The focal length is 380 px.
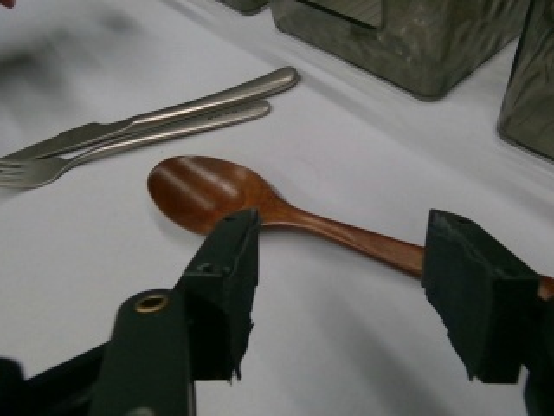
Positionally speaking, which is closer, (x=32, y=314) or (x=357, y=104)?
(x=32, y=314)

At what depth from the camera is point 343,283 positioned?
0.487 feet

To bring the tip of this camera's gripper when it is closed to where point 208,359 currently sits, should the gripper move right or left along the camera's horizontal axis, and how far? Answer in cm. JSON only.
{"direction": "left", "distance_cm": 3.0}

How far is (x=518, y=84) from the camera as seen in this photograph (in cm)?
15.0

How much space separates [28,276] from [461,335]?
201 mm

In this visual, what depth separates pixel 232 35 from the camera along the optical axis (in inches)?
11.32

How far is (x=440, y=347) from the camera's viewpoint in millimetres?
125

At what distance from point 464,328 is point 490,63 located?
18.6cm

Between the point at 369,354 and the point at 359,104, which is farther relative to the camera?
the point at 359,104

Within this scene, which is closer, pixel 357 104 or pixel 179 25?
pixel 357 104

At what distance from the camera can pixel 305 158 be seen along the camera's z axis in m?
0.19

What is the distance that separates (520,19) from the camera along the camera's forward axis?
20.5cm

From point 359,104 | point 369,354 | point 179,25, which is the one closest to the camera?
point 369,354

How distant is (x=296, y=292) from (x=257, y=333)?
0.02 metres

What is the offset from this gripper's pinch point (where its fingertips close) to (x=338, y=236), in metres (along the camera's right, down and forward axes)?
(0.009, 0.003, 0.042)

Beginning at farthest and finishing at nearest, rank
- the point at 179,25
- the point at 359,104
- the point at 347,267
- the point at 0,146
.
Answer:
the point at 179,25 → the point at 0,146 → the point at 359,104 → the point at 347,267

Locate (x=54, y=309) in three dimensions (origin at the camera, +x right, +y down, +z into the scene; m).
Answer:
(-0.101, 0.046, 0.178)

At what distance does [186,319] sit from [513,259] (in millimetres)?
63

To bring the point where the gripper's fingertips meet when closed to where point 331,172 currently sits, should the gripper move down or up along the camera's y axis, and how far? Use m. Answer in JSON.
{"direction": "up", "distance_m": 0.026}

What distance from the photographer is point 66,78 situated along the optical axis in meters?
0.31

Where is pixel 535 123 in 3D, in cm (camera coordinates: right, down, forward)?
(11.2, -3.6, 15.4)

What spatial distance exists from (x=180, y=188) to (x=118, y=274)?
0.05 meters

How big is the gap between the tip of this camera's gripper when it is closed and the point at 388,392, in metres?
0.06

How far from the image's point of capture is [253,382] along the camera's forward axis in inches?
5.34

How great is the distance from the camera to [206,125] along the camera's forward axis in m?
0.23

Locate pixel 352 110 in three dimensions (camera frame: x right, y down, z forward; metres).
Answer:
(0.042, -0.054, 0.207)

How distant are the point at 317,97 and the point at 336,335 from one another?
0.14 meters
